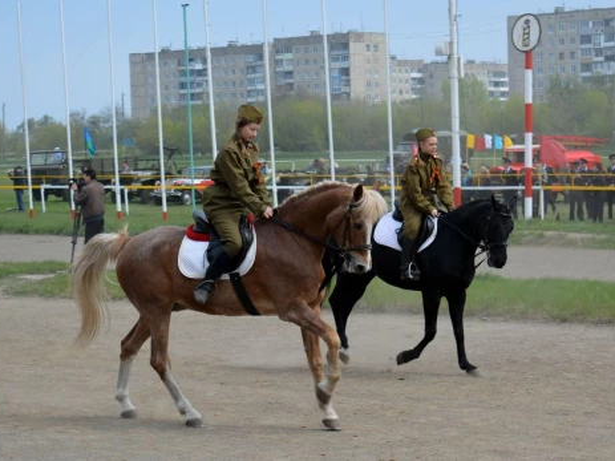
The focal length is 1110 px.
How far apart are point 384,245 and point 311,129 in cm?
2829

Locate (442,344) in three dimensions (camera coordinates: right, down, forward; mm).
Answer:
(1708, 1440, 13941)

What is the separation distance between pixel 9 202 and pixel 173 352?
116 ft

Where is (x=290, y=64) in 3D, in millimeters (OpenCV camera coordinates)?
(-821, -7904, 52772)

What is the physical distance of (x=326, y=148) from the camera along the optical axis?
140 ft

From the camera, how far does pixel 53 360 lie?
524 inches

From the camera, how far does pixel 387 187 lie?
31887 millimetres

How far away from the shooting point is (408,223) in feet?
40.4

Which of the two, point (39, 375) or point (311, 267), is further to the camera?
point (39, 375)

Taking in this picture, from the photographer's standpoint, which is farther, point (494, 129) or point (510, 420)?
point (494, 129)

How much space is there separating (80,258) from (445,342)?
5.26m

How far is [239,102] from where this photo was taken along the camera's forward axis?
43647 millimetres

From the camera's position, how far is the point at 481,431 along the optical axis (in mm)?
8985

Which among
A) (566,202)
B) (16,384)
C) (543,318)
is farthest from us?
(566,202)

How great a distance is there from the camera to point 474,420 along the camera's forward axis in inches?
371

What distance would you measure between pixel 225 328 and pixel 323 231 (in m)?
5.90

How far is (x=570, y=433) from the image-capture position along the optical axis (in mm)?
8762

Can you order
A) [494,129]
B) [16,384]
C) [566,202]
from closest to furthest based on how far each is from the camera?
[16,384]
[566,202]
[494,129]

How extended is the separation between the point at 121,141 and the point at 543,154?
20.9 m

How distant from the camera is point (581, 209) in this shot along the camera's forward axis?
31.0 m

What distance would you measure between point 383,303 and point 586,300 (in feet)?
10.3

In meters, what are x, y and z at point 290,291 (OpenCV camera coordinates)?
(-0.15, 0.54, 9.86)
